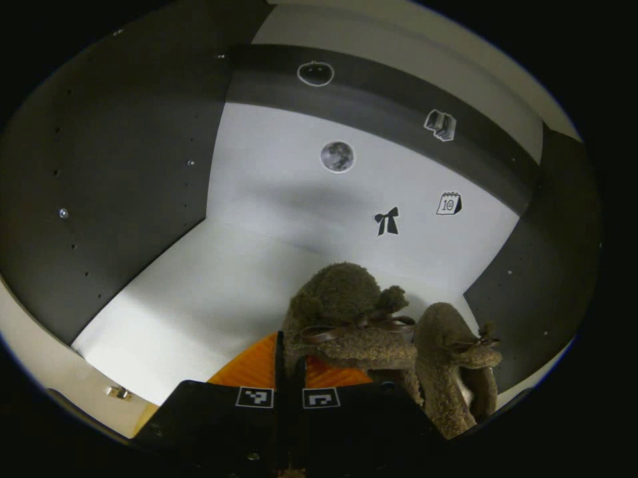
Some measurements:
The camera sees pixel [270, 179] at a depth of 264 mm.
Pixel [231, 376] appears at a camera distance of 75 mm.
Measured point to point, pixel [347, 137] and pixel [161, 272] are 271 mm apart.
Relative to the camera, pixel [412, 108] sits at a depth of 184 mm.
